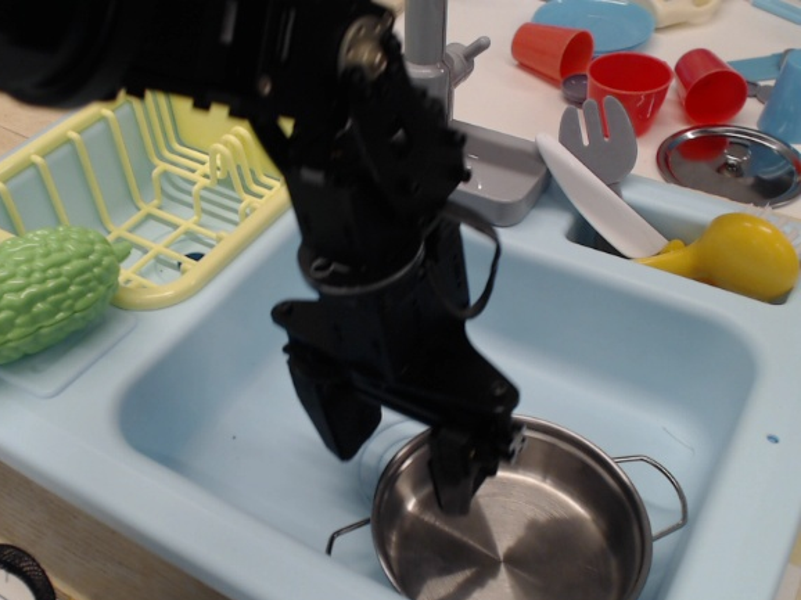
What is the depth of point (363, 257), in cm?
24.4
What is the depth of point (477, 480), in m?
0.313
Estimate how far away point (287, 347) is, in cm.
32.8
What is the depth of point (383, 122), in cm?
21.6
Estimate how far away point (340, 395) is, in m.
0.325
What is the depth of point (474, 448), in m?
0.280
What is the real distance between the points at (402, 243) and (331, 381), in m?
0.081
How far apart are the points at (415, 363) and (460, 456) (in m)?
0.034
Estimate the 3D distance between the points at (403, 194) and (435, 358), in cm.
6.9
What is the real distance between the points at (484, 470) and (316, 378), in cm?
7.2
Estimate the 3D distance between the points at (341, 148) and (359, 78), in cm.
3.6
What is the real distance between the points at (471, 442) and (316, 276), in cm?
7.7
